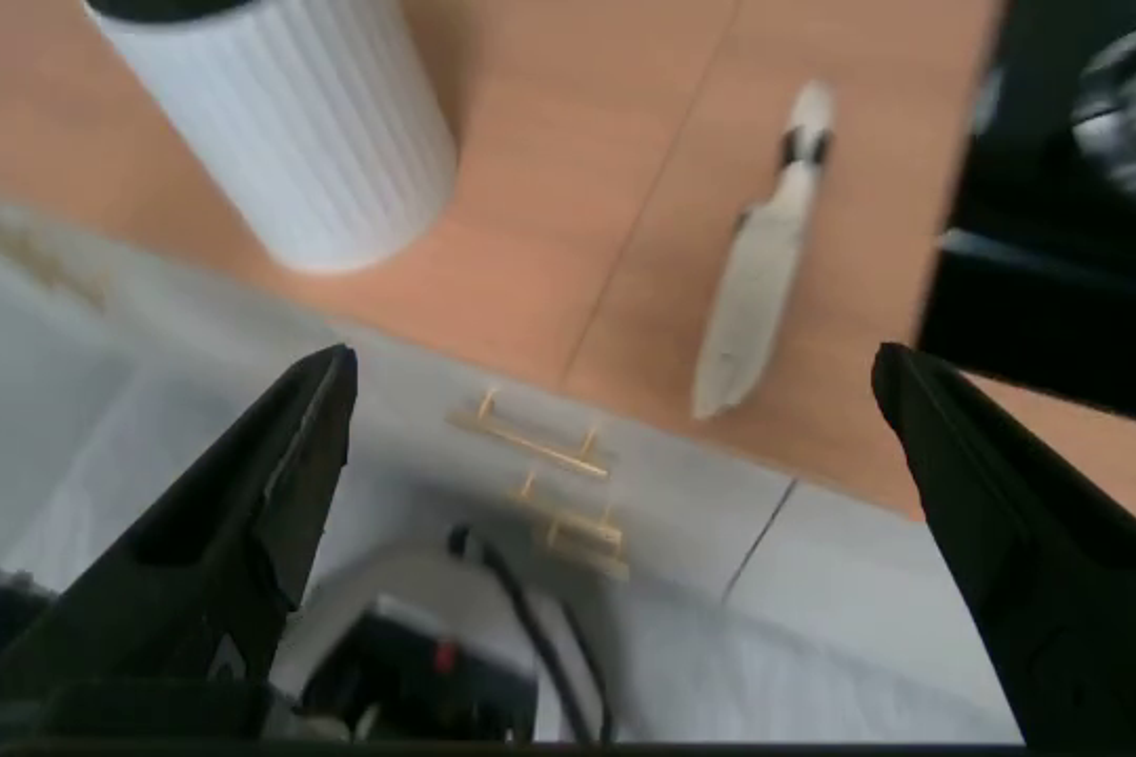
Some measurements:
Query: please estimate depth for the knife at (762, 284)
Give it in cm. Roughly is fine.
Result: about 43 cm
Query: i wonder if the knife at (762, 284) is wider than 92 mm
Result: no
